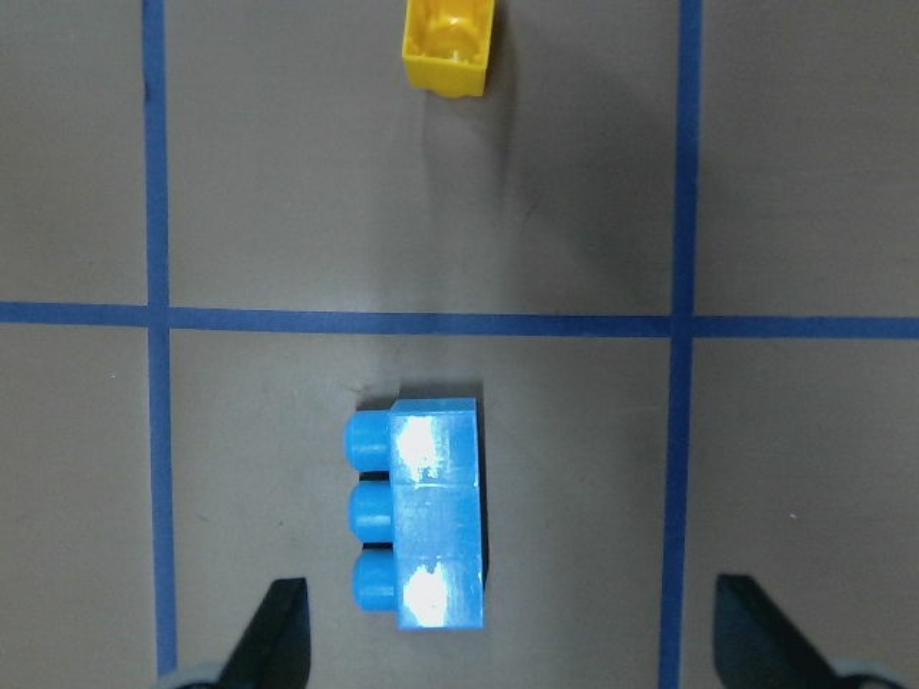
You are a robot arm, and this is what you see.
To grab the blue block, do I steer left or right?
left
If we only count the gripper's forward direction, how far is the blue block from the fingertips? No need to be exact.
5 inches
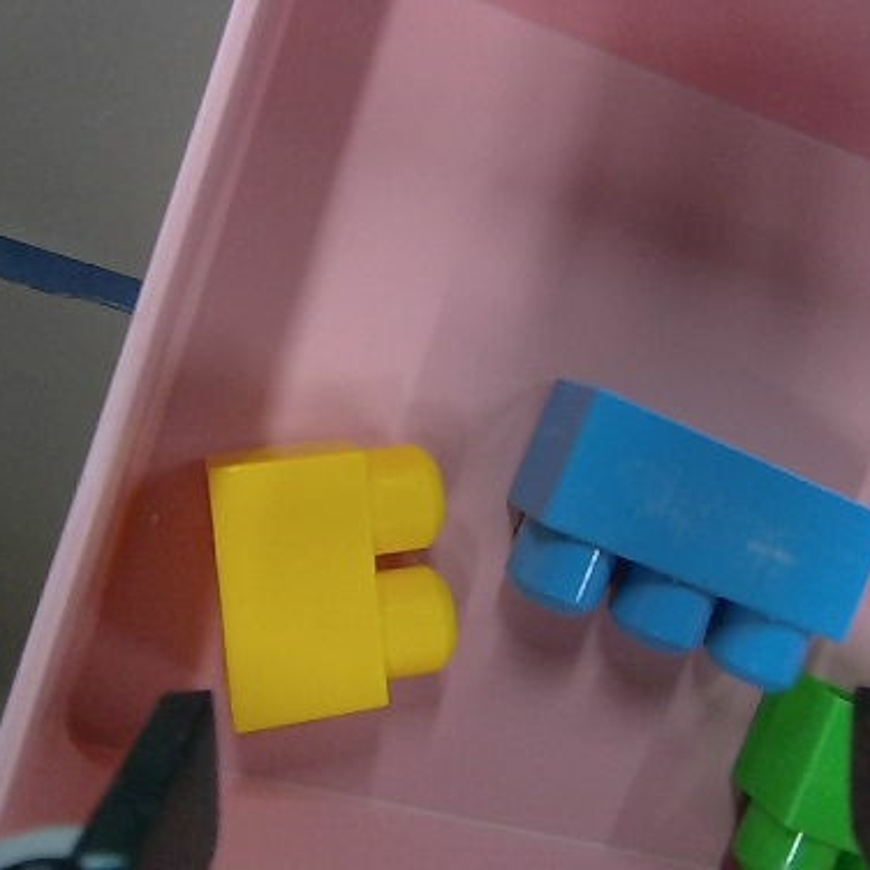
To grab the yellow brick at (308, 595), do I steer left or right?
left
If we only count the gripper's forward direction, how far is the green brick at (822, 767) from the fingertips? No need to be exact.
5 inches
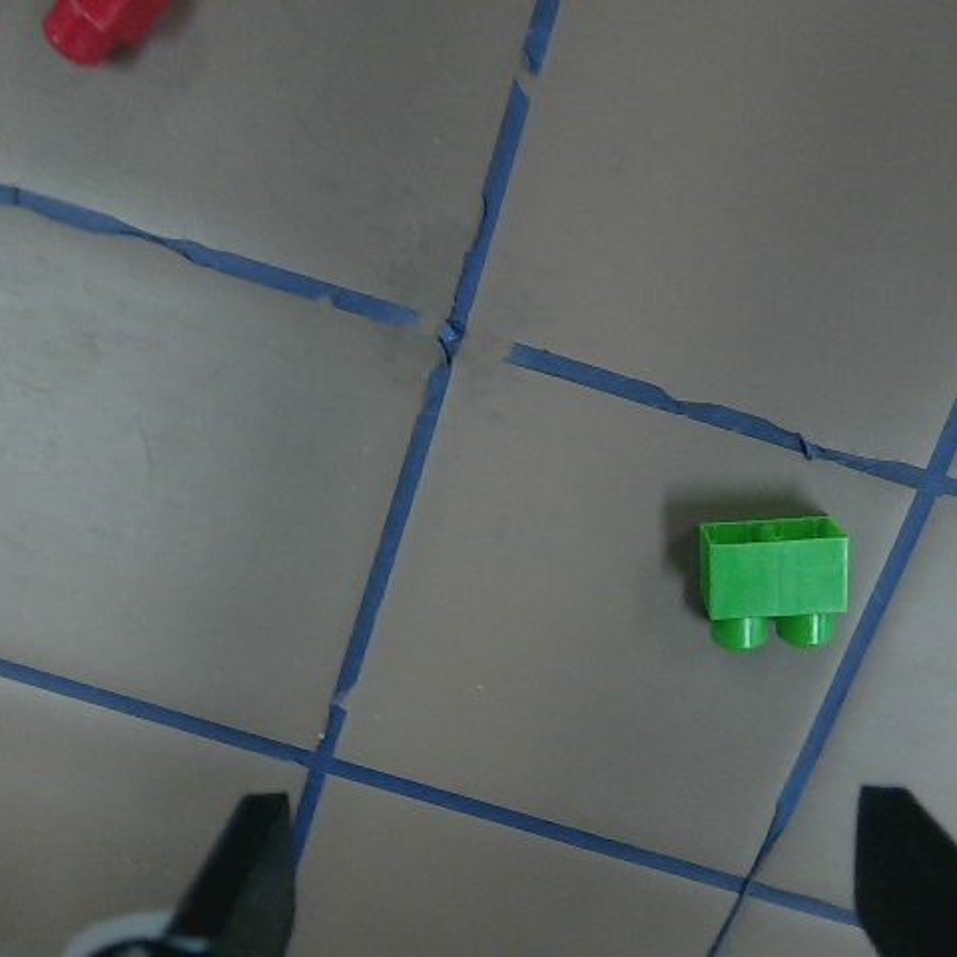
To grab the green block, do I steer left or right?
right
If we only count the gripper's forward direction, how far is the green block from the fingertips? No need to be exact.
10 inches
